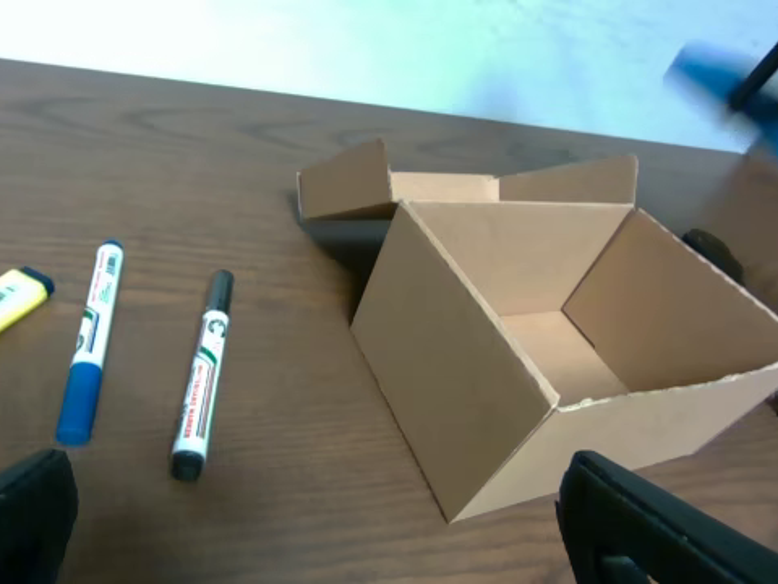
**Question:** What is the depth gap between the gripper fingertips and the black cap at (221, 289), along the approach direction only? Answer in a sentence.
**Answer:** The along-axis distance from the fingertips to the black cap at (221, 289) works out to 22.0 cm.

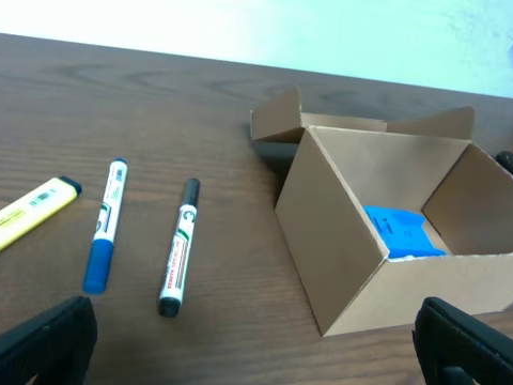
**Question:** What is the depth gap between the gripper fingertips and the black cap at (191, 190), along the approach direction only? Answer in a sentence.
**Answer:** The along-axis distance from the fingertips to the black cap at (191, 190) works out to 22.0 cm.

